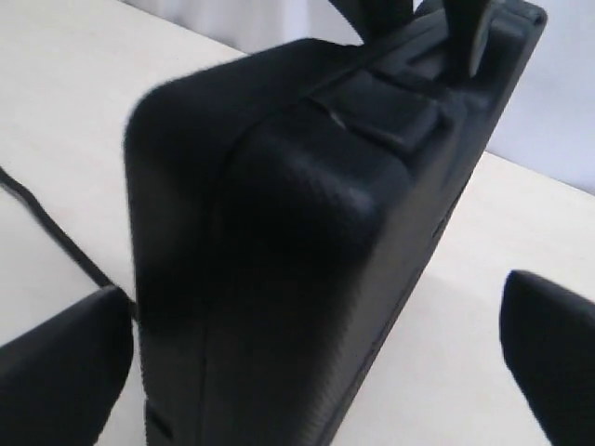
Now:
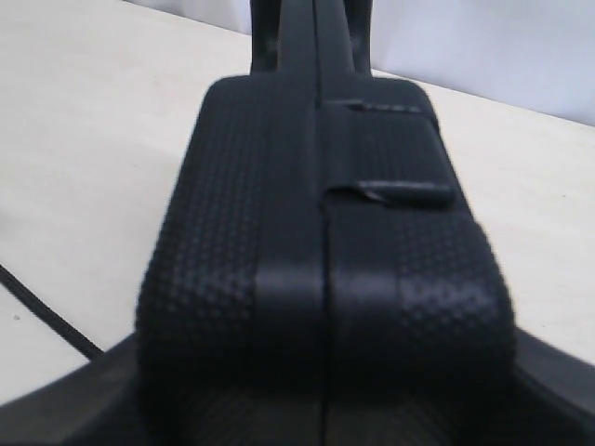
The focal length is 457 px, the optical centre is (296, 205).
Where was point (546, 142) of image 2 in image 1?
[557, 207]
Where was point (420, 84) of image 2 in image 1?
hidden
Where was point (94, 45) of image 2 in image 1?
[154, 58]
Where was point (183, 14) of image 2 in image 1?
[236, 43]
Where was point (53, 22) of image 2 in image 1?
[117, 32]
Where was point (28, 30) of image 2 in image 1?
[94, 35]
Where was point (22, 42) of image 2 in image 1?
[89, 45]
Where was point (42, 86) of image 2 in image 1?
[107, 88]
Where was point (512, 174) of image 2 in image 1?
[527, 230]
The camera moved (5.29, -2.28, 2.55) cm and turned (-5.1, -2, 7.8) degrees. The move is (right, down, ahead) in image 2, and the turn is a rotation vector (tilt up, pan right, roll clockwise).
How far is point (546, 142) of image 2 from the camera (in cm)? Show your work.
Same point in image 1: (557, 207)
Lens distortion: small
With the camera's turn undone = (557, 207) rotated by (5.1, 2, -7.8) degrees = (575, 128)
Disparity in x = 575 − 546 = 29 px
Pixels from centre = 575 − 296 = 279 px
Depth = (focal length × move right − pixels from centre × move ahead) ÷ disparity = (457 × 5.29 − 279 × 2.55) ÷ 29 = (2417.53 − 711.45) ÷ 29 = 1706.08 ÷ 29 = 58.8 cm
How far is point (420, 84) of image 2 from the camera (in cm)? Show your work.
Same point in image 1: hidden, so can't triangulate
Depth by eye ≈ 59.6 cm
